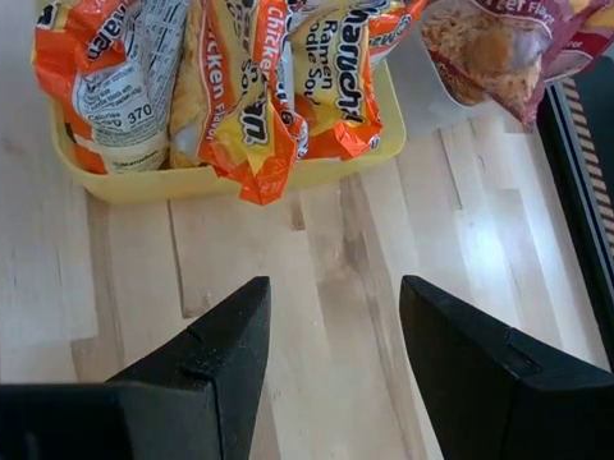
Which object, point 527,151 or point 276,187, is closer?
point 276,187

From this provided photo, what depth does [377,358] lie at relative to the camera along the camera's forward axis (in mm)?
280

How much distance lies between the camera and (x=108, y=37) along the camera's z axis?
0.170 m

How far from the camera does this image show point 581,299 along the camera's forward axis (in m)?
0.374

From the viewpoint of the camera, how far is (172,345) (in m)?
0.070

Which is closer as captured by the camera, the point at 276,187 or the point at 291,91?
the point at 276,187

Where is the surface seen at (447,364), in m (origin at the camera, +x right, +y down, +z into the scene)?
(0.029, 0.028, 0.085)

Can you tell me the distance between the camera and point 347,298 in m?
0.281

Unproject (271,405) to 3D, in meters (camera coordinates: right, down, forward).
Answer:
(-0.021, 0.104, 0.245)

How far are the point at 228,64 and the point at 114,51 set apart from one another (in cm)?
4.9

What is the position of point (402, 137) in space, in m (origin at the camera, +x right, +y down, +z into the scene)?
(0.056, -0.054, 0.244)

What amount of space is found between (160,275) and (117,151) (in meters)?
0.074

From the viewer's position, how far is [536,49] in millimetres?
275

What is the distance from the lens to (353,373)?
0.270 meters

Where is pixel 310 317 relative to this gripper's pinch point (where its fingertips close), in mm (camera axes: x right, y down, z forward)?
(-8, 37, 158)

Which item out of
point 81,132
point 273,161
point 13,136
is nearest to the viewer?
point 273,161

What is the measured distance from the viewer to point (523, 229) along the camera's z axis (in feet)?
1.203

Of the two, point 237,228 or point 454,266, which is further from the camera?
point 454,266

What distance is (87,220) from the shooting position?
9.01 inches

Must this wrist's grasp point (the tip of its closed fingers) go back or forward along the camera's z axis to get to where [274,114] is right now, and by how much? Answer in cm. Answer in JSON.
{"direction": "forward", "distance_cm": 5.0}

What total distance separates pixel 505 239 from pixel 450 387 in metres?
0.307

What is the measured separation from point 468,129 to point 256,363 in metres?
0.343

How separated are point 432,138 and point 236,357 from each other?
31.9 centimetres

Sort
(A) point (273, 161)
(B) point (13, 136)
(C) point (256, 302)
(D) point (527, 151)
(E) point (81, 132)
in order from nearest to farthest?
(C) point (256, 302) → (A) point (273, 161) → (E) point (81, 132) → (B) point (13, 136) → (D) point (527, 151)

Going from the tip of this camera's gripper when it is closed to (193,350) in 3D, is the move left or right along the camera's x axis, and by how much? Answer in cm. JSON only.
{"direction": "left", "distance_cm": 2.9}

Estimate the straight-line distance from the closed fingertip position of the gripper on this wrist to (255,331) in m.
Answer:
0.034

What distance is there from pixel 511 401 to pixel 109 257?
21.6 centimetres
